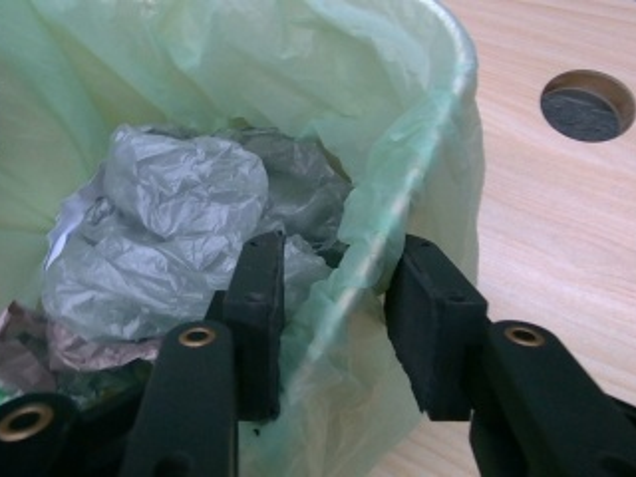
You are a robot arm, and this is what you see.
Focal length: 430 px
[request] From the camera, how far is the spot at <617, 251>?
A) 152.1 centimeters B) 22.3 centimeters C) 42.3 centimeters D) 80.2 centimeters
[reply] B) 22.3 centimeters
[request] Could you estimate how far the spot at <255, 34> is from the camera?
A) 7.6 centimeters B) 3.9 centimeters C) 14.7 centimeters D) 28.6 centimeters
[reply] C) 14.7 centimeters
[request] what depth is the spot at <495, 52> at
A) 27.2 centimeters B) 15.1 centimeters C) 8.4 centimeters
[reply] A) 27.2 centimeters
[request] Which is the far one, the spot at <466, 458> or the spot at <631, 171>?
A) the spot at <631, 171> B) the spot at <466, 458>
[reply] A) the spot at <631, 171>
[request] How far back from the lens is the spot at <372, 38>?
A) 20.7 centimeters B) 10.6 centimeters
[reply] B) 10.6 centimeters
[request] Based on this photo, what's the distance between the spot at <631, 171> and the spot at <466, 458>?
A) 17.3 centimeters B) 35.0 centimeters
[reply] A) 17.3 centimeters
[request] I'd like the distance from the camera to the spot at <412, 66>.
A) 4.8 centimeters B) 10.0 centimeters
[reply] B) 10.0 centimeters
